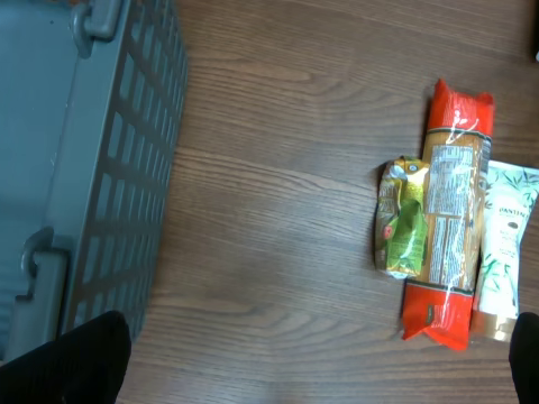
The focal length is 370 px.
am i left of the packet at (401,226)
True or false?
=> true
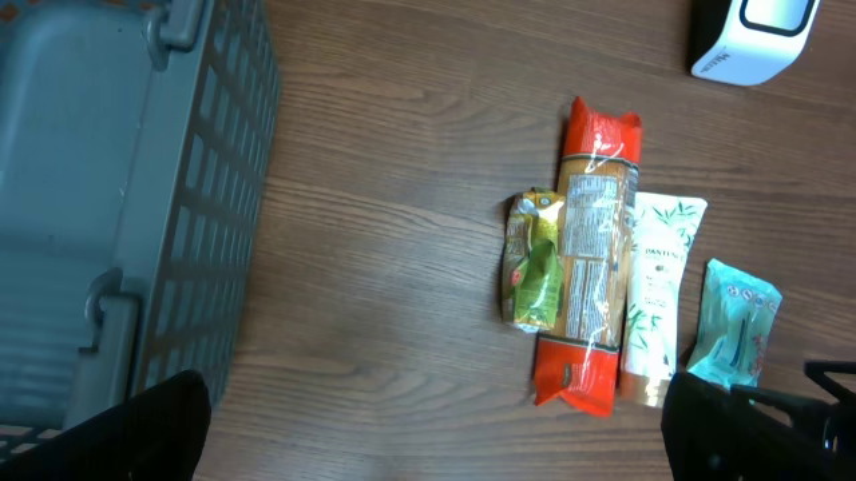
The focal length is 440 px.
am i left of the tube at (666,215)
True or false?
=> true
